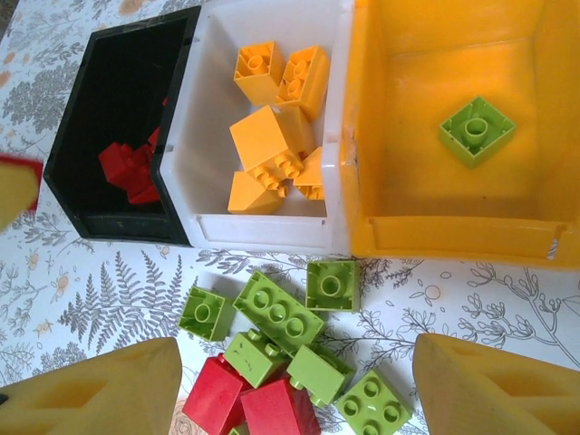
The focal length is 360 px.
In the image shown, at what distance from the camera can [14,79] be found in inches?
19.78

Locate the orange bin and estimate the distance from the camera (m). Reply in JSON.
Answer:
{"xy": [453, 237], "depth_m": 0.193}

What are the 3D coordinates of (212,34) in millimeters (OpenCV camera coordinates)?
(-60, -137, 264)

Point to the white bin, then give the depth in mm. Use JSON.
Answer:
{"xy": [263, 231], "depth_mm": 236}

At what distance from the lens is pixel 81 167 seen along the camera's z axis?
299mm

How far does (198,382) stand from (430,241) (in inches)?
6.73

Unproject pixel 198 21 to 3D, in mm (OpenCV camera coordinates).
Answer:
(-71, -148, 264)

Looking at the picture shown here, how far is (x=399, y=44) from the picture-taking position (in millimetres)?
263

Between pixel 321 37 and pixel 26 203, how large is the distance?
0.223 metres

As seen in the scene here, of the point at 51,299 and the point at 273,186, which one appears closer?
the point at 273,186

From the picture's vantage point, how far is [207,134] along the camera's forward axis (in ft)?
0.860

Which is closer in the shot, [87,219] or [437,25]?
[437,25]

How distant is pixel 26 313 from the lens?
1.159 feet

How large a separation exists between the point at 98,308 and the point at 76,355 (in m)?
0.044

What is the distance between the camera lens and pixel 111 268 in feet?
1.082

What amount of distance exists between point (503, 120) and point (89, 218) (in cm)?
31.7

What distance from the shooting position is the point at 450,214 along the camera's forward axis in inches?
9.07

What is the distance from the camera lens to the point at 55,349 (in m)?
0.325

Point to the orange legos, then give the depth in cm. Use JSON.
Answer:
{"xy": [267, 136], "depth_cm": 22.5}

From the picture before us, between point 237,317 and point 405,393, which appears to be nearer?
point 405,393
